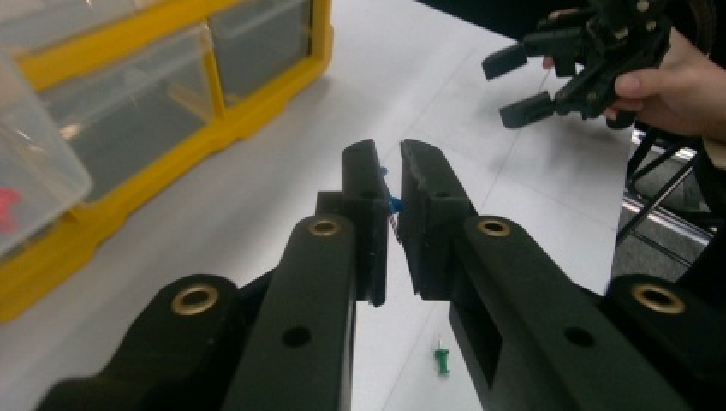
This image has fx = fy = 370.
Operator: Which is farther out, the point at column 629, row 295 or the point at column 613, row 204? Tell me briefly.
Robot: The point at column 613, row 204 is deeper.
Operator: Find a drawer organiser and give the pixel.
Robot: column 173, row 112
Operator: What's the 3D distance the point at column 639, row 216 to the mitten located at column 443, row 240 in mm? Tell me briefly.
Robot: I can't find the mitten in this picture.
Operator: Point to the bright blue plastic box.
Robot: I don't see any bright blue plastic box in this image.
